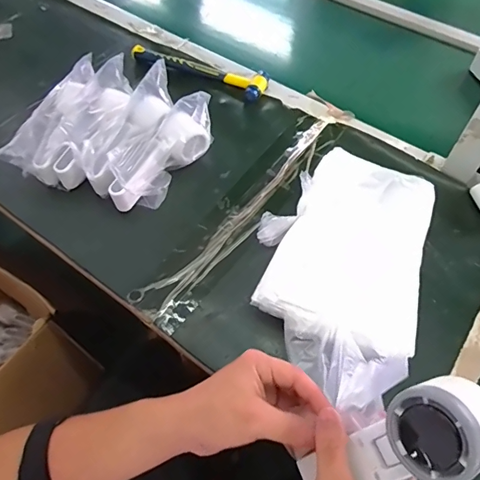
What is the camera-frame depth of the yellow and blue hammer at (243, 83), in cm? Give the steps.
Edges: (133, 57), (267, 87)
Real span across the view ≈ 23.2 cm
Span in pixels = sqrt((267 - 133)^2 + (87 - 57)^2) = 137 px
Focal length ≈ 420 px
Distance from the camera = focal length * real span / span in pixels = 420 * 23.2 / 137 = 71.1 cm
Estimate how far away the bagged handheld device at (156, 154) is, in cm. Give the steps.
Edges: (109, 195), (210, 97)
Real span across the view ≈ 19.5 cm
Span in pixels = sqrt((210 - 109)^2 + (195 - 97)^2) = 141 px
Distance from the camera = focal length * real span / span in pixels = 420 * 19.5 / 141 = 58.1 cm
